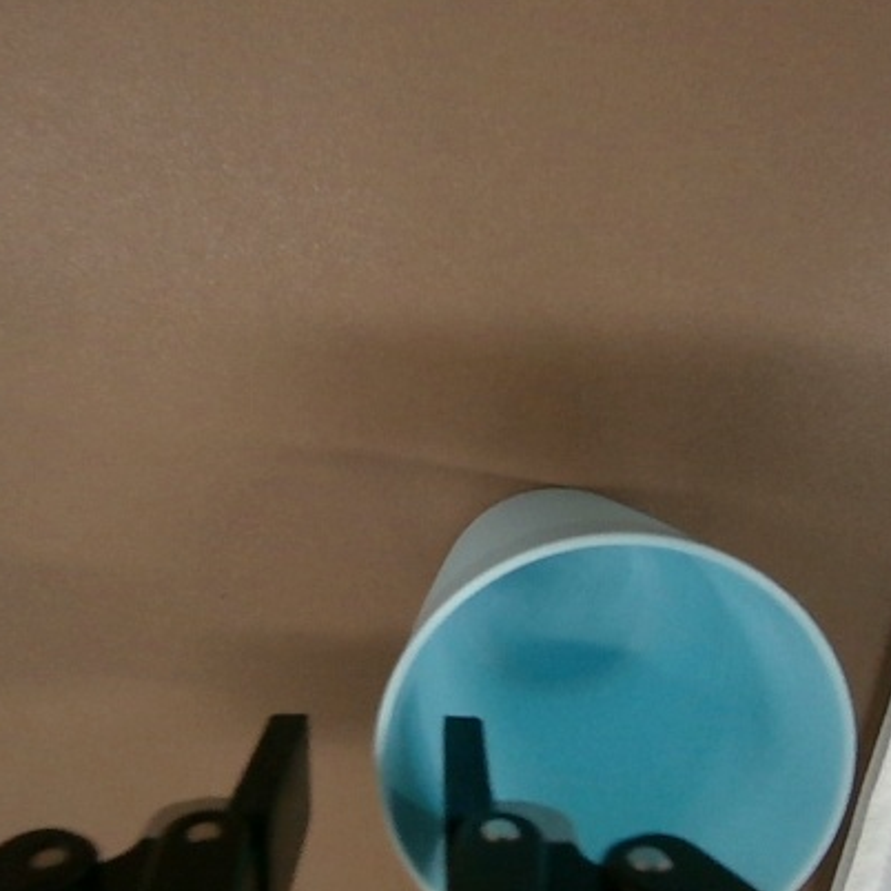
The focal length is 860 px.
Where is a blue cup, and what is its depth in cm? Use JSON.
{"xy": [652, 688], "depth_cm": 20.8}
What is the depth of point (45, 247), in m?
0.20
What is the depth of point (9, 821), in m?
0.23
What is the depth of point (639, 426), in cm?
21.0
